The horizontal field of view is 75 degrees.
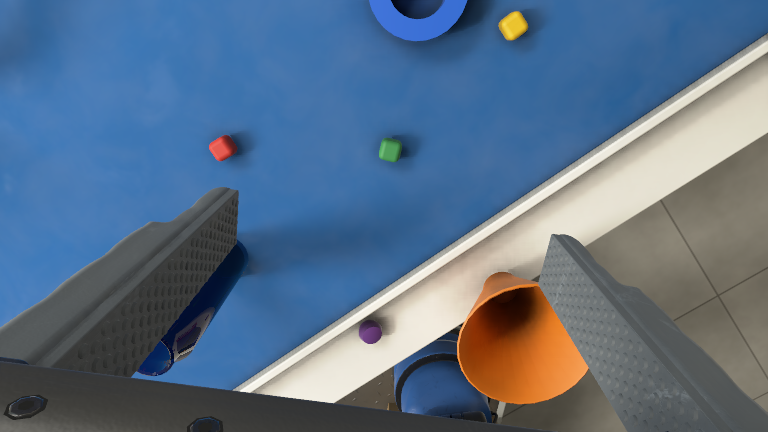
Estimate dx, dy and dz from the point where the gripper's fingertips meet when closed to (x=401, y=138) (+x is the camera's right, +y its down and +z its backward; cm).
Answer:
(1.0, -6.9, -17.8)

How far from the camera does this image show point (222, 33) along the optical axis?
0.363 m

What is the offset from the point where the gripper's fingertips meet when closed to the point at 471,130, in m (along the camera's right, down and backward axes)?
(0.064, -0.075, -0.175)

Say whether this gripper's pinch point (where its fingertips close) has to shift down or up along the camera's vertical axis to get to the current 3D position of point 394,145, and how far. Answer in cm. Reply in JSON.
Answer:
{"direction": "up", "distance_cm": 6.2}

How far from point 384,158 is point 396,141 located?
0.62 inches

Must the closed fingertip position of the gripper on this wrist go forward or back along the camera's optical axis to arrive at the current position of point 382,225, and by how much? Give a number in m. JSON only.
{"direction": "forward", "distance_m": 0.202}

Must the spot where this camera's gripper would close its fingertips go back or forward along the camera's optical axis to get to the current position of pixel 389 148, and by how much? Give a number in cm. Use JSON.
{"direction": "forward", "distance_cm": 16.4}

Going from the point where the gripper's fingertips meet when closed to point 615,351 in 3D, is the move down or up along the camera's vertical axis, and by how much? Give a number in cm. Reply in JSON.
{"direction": "down", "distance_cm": 2.9}

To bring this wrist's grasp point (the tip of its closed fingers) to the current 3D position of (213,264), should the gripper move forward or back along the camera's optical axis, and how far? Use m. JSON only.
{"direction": "back", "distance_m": 0.027}

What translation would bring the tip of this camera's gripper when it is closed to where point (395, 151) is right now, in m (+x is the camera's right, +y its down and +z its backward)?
(0.005, -0.058, -0.165)

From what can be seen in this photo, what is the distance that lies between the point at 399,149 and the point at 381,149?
1.4 centimetres

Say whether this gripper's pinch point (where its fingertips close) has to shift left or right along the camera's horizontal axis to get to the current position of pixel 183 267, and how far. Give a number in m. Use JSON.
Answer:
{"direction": "left", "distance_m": 0.064}

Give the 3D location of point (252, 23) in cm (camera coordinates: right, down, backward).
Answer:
(-9.5, -13.9, -36.0)

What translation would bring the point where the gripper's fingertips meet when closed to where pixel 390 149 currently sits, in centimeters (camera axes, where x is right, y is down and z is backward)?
(0.1, -5.9, -16.5)

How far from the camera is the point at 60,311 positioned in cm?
10.6

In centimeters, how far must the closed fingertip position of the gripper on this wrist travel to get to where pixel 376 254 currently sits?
21.2

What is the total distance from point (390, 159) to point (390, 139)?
15mm

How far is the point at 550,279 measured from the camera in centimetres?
19.9

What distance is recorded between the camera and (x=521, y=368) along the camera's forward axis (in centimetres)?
39.1

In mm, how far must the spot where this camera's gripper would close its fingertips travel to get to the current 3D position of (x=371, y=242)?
208
